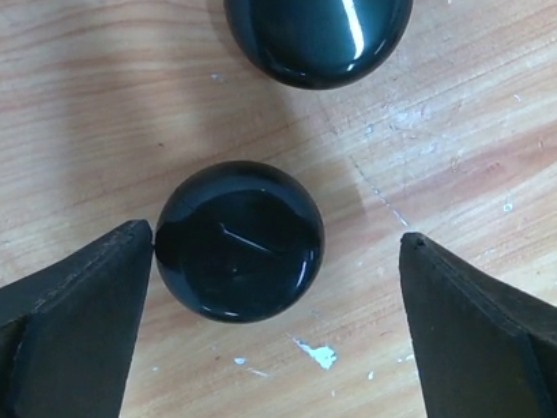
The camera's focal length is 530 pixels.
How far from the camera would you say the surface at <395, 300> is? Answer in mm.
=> about 185 millimeters
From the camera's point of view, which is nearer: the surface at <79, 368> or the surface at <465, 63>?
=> the surface at <79, 368>
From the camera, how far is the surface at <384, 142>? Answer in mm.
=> about 164 millimeters
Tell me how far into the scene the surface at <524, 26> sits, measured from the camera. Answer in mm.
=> about 156 millimeters
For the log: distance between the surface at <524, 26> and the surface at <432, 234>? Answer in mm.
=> about 71 millimeters
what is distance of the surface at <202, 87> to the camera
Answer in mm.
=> about 151 millimeters
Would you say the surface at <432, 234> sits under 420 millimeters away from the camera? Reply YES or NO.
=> YES
